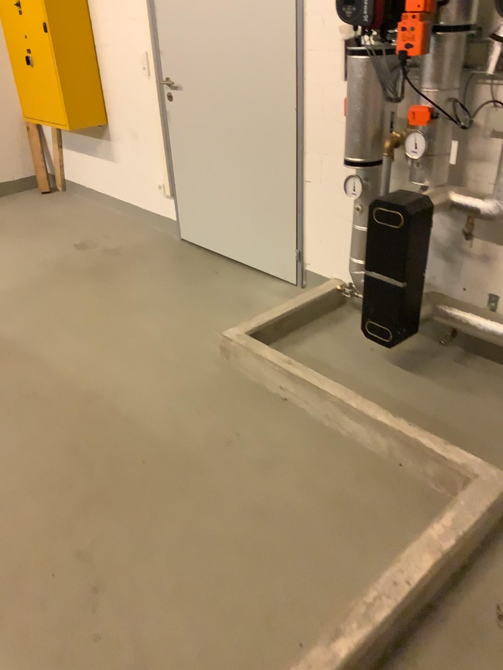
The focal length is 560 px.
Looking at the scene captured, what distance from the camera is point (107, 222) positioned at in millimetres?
4305

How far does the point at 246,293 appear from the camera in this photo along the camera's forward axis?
315cm

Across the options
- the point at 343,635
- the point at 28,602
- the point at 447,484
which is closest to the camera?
the point at 343,635

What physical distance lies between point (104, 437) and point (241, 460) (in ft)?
1.79

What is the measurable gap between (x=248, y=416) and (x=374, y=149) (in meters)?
1.18

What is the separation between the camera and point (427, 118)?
2.03 m

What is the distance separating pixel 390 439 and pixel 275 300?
1253 mm

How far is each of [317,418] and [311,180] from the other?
127cm

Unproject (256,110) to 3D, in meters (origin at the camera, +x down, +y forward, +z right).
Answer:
(-1.14, 2.94, 0.03)

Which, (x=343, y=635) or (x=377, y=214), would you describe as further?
(x=377, y=214)

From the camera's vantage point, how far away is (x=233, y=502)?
6.02ft

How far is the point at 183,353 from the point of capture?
2637mm

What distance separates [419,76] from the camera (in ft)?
6.70

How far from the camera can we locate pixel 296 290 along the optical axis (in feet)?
10.2

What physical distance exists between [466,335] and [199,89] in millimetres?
2042

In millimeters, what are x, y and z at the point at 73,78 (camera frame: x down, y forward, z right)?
(-1758, 3941, -1248)

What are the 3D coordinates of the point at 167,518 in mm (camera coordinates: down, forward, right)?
(610, 1789, -265)

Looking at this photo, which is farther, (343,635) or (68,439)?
(68,439)

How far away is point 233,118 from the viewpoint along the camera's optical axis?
10.2 feet

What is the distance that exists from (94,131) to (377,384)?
10.0 ft

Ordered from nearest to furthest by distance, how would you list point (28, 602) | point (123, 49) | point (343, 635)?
point (343, 635), point (28, 602), point (123, 49)

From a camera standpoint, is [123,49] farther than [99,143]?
No

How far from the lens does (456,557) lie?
5.06ft
